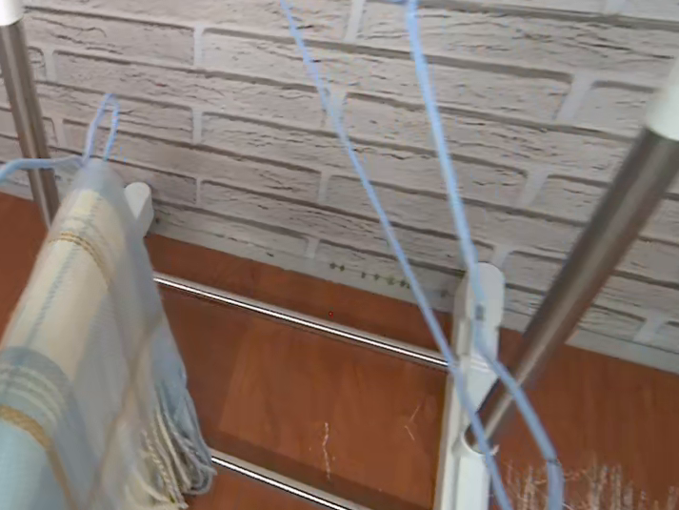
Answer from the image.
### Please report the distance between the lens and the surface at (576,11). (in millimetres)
The depth is 559 millimetres.

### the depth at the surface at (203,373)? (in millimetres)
Looks like 664 millimetres.

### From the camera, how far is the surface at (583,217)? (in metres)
0.695 metres from the camera.

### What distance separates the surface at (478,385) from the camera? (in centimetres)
Its depth is about 66.1 centimetres.

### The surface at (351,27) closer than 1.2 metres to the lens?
yes

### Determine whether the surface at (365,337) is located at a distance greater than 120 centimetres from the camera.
no

